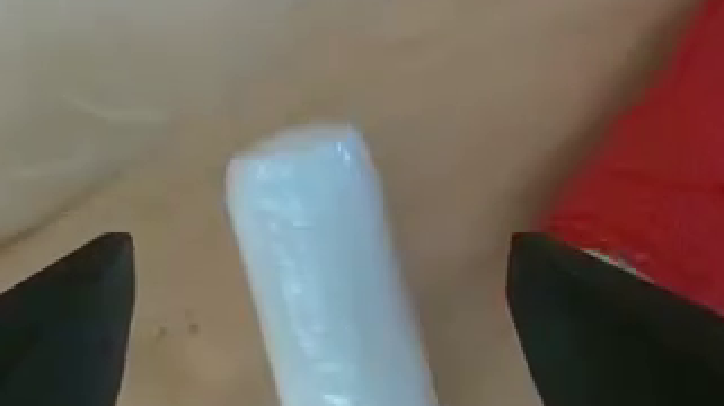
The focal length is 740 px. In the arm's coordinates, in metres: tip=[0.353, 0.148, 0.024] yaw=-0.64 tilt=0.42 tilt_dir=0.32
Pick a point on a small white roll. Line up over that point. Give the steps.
Small white roll: at (339, 337)
Going straight down, the gripper lands at: (317, 262)
Error right in the picture ~ 0.004 m
Error up in the picture ~ -0.013 m
Picture right, in the arm's axes = (cos(yaw), sin(yaw)) = (cos(-0.64), sin(-0.64)) = (0.802, -0.597)
Picture up, in the arm's axes = (-sin(yaw), cos(yaw)) = (0.597, 0.802)
Move = error right * picture right + error up * picture up = 0.004 * (0.802, -0.597) + (-0.013) * (0.597, 0.802) = (-0.005, -0.013) m
Goal = tip + move = (0.353, 0.148) + (-0.005, -0.013) = (0.348, 0.135) m
Length of the move = sqrt((-0.005)**2 + (-0.013)**2) = 0.014 m
Already lined up (within 0.02 m)? 0.014 < 0.02, so yes
